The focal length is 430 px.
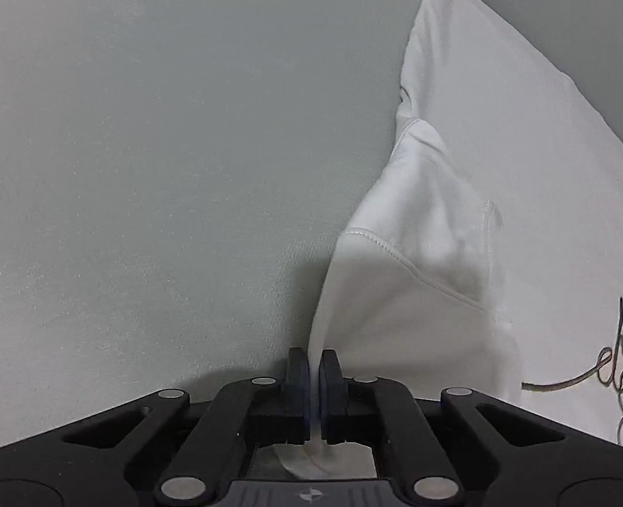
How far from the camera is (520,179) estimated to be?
30.8 centimetres

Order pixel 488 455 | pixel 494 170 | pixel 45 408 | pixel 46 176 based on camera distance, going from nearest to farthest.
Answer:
1. pixel 488 455
2. pixel 45 408
3. pixel 46 176
4. pixel 494 170

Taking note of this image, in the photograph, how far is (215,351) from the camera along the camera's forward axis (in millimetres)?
164

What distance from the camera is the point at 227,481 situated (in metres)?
0.064

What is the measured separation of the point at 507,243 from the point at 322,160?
0.464 ft

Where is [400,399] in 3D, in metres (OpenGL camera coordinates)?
(0.021, -0.034, -0.095)

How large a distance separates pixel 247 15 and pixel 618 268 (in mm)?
404

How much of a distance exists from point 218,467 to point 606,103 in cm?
63.0

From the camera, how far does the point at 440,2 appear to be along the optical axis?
359 mm

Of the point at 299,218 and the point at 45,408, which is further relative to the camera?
the point at 299,218

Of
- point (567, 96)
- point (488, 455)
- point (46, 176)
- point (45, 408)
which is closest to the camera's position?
point (488, 455)

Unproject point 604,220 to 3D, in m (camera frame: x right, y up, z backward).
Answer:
(0.302, 0.035, -0.369)

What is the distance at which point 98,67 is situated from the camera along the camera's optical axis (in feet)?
0.599

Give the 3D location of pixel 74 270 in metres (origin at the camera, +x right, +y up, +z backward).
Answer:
(-0.093, -0.006, -0.150)

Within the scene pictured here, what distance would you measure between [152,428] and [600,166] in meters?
0.511

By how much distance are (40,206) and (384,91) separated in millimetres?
214

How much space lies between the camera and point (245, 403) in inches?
3.67

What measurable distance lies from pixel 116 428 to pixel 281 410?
0.039m

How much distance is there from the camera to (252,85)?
0.219m

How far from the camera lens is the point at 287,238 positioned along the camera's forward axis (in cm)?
19.5

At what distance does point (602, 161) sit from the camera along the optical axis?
1.374 feet

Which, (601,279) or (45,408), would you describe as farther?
(601,279)

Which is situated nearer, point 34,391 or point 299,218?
point 34,391
